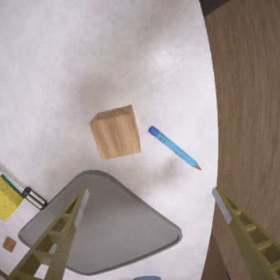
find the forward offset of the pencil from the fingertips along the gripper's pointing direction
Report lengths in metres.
0.081 m
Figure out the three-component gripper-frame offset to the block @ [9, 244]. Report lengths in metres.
Left 0.331 m, down 0.268 m, forward 0.066 m
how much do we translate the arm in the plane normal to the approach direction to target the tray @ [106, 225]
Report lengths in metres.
Left 0.062 m, down 0.147 m
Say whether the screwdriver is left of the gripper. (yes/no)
Yes
